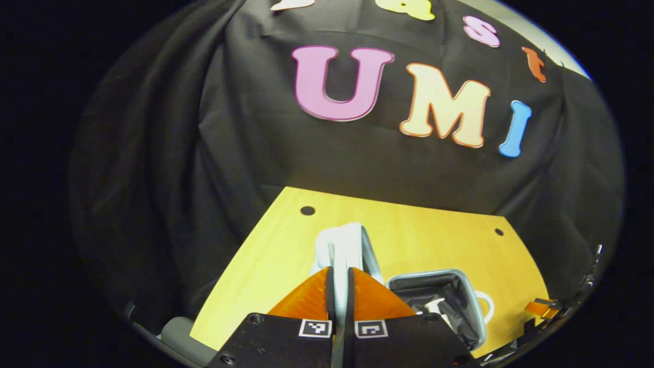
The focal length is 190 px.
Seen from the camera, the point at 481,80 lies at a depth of 15.0in.
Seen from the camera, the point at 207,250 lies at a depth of 28.3in.
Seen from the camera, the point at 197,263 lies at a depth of 25.8in.
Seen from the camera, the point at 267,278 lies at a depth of 15.3in.
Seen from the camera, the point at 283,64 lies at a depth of 18.8in.
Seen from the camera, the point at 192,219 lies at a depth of 25.4in.
